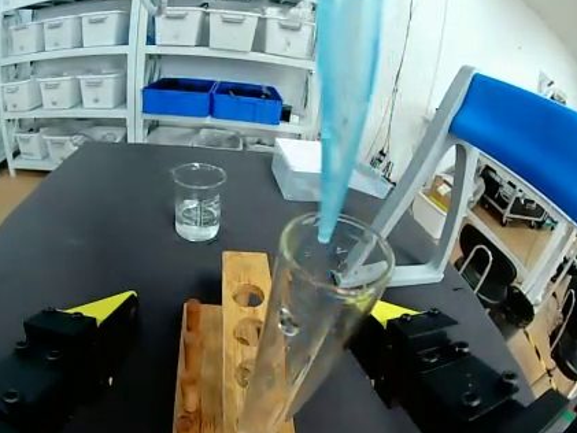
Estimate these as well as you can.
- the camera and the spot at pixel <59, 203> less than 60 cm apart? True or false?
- true
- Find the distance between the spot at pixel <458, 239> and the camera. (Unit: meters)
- I'd estimate 2.034 m.
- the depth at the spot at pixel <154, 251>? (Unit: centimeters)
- 31.8 cm.
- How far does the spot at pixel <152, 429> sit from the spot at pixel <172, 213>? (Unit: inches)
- 11.8 in
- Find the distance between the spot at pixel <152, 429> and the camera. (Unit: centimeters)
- It's 15.5 cm away.
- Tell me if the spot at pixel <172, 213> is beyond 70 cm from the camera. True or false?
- false
